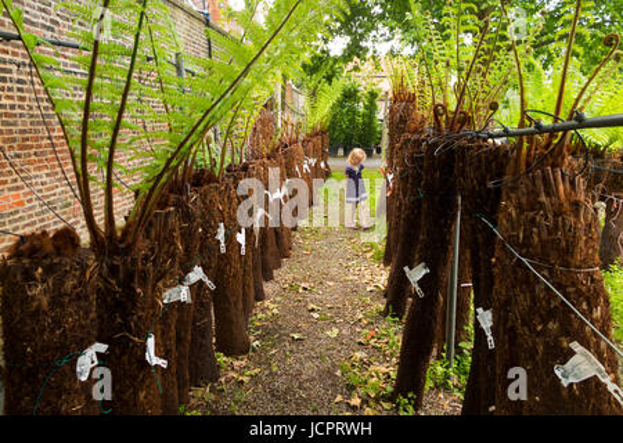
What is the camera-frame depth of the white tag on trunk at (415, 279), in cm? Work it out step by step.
Edge pixels: (421, 262), (421, 297)
Physical span parallel to the image plane ≈ 23.6 cm
Span in pixels = 297 − 262 = 35 px
Focal length ≈ 380 px
Distance from the camera = focal length × physical span ÷ span in pixels = 380 × 23.6 ÷ 35 = 256.2 cm
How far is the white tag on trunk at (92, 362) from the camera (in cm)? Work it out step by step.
Edge pixels: (103, 343), (78, 380)
Physical span parallel to the image plane ≈ 15.9 cm
Span in pixels = √((103 − 78)² + (380 − 343)²) = 45 px
Distance from the camera = focal length × physical span ÷ span in pixels = 380 × 15.9 ÷ 45 = 134.3 cm
